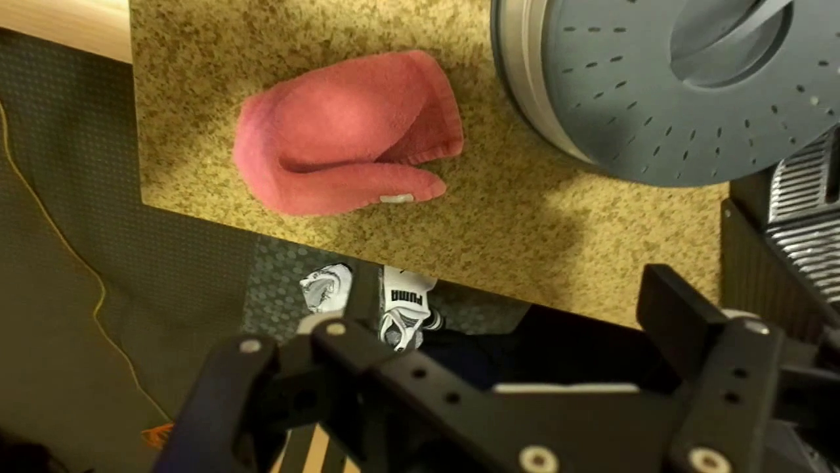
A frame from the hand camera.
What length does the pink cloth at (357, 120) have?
At its longest, the pink cloth at (357, 120) measures roughly 17.9 cm.
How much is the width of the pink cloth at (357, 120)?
The true width of the pink cloth at (357, 120) is 11.1 cm.
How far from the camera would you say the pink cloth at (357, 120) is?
From the viewpoint of this photo, the pink cloth at (357, 120) is 36.4 cm away.
